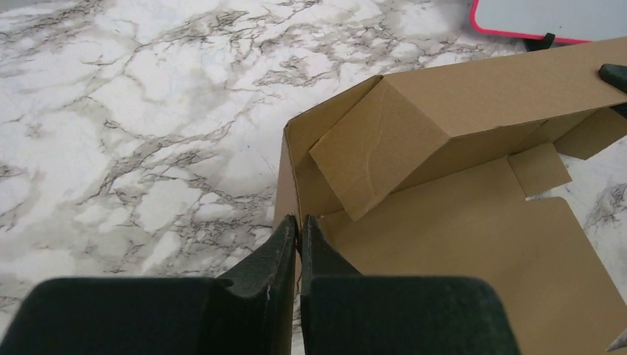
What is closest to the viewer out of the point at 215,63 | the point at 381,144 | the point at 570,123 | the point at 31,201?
the point at 381,144

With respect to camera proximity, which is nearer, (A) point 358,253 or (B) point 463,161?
(A) point 358,253

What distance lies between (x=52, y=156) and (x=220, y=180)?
0.485ft

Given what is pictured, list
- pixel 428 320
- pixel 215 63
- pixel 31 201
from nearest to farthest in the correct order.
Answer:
pixel 428 320
pixel 31 201
pixel 215 63

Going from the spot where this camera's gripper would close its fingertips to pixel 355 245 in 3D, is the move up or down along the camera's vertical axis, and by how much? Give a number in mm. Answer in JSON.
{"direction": "down", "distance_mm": 45}

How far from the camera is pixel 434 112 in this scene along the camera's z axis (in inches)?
6.14

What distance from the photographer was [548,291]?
1.165ft

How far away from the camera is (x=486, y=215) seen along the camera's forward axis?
0.366 metres

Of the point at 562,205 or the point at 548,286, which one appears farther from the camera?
the point at 562,205

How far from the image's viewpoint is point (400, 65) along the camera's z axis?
414 millimetres

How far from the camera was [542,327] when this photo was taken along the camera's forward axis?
0.339 metres

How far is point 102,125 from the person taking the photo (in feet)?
0.994

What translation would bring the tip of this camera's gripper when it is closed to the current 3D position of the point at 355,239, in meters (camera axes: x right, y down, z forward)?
(0.046, 0.040, 0.174)

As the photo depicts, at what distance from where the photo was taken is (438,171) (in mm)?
351

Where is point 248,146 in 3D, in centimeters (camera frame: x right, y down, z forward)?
(-7.1, -3.5, 33.1)

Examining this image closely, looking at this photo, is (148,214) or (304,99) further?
(304,99)

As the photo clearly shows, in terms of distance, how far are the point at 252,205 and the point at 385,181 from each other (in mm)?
181

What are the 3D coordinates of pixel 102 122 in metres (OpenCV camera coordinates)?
(-0.205, -0.056, 0.304)

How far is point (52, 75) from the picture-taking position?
12.05 inches

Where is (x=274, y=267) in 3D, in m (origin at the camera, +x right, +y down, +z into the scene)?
(-0.011, 0.023, 0.086)

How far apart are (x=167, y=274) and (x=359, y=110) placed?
21.9 cm

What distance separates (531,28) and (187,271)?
541mm

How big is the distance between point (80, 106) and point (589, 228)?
59.9 centimetres

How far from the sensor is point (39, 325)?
3.1 centimetres

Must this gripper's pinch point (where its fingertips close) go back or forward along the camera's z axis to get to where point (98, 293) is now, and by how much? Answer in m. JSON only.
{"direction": "back", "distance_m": 0.116}

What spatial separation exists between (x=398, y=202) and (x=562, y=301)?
218 millimetres

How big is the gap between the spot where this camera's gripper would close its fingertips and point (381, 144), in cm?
5.8
